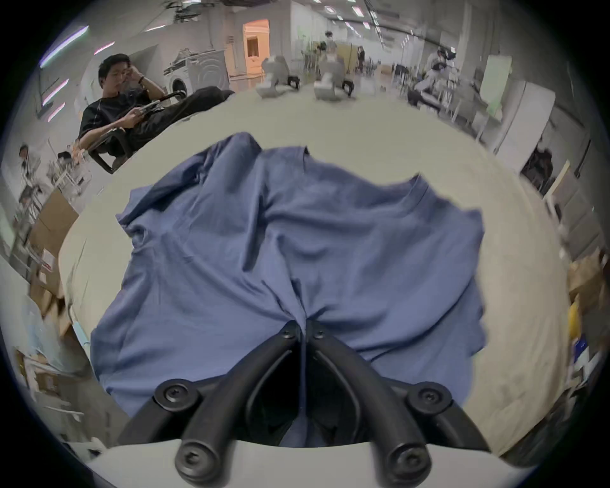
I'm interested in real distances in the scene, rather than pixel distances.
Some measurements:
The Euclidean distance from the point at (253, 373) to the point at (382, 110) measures 815 millimeters.
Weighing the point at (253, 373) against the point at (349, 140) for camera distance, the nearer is the point at (253, 373).
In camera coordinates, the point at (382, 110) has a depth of 535 millimeters.
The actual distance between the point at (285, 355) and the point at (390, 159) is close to 372 millimeters.
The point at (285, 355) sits 75 millimeters from the camera.
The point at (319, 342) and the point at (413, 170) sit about 359 millimeters from each other.
